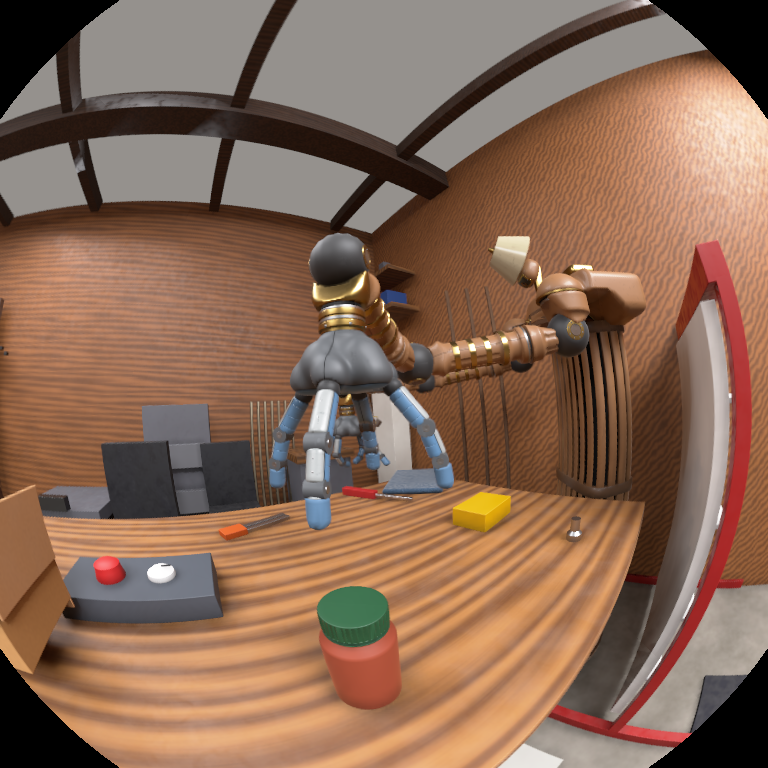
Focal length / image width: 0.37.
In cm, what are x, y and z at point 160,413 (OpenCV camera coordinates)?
(-141.4, 18.7, 137.9)

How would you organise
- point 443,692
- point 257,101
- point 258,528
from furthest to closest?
point 257,101 → point 258,528 → point 443,692

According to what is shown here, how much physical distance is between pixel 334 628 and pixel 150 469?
1.46m

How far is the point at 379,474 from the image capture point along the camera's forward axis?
257.9cm

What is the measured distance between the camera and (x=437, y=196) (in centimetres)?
213.1

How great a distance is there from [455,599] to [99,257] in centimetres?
313.3

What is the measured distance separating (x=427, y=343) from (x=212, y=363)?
1809 mm

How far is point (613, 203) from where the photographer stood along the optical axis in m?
0.98

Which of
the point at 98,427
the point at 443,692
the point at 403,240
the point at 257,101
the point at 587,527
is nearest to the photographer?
the point at 443,692

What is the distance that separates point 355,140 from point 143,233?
2.00m

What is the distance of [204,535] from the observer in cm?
57.7

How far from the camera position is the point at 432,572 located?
17.56 inches

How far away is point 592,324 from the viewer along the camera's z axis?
698 mm

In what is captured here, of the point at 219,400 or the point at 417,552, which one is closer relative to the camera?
the point at 417,552

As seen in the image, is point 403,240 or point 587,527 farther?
point 403,240

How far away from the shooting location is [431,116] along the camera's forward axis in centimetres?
133.6

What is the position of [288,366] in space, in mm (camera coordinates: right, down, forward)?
(-838, -154, 2367)

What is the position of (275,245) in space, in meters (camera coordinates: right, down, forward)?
(-1.053, -1.345, 2.362)

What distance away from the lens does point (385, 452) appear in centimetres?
248.8

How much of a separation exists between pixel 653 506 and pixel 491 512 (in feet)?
4.06

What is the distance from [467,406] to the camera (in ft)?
6.62

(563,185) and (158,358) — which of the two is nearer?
(563,185)

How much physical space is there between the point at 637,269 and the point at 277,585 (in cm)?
189.9
